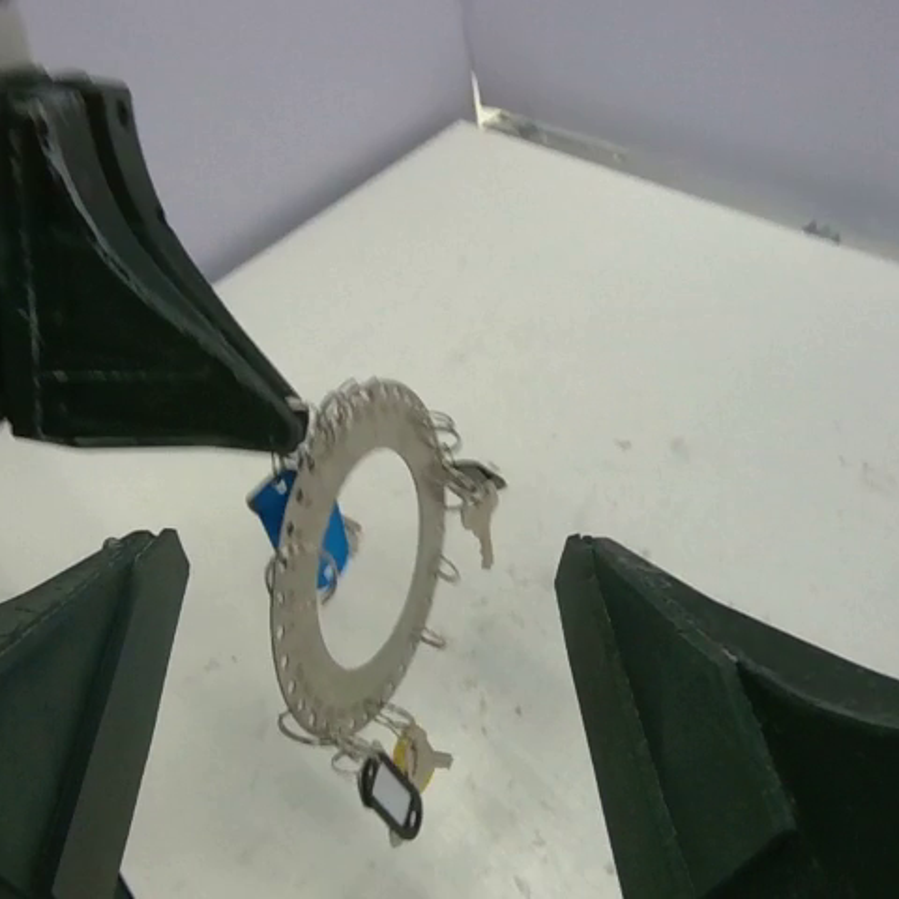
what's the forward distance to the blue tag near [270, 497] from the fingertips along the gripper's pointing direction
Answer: 7.4 cm ahead.
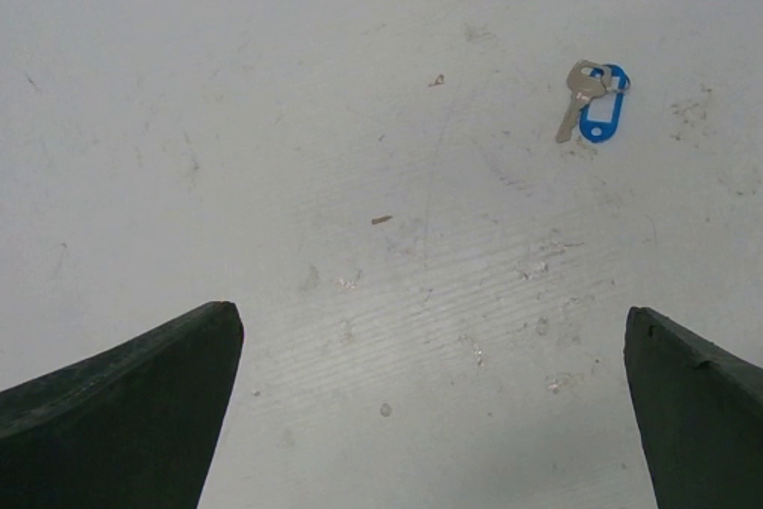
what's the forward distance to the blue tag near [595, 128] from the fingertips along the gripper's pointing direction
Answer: 21.5 cm ahead.
